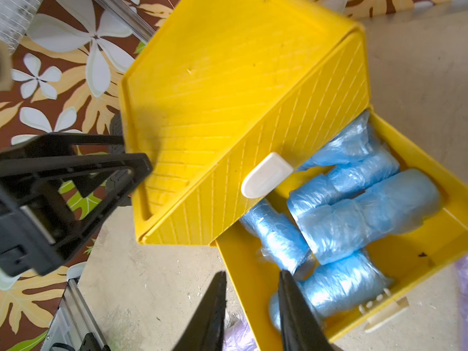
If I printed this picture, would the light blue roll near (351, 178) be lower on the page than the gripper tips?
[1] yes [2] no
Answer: [2] no
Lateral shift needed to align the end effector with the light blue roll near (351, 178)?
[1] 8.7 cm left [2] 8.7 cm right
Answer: [2] 8.7 cm right
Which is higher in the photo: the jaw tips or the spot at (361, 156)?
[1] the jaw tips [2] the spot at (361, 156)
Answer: [2] the spot at (361, 156)
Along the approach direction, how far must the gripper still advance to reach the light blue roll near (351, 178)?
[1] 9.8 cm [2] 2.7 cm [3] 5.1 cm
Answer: [1] 9.8 cm
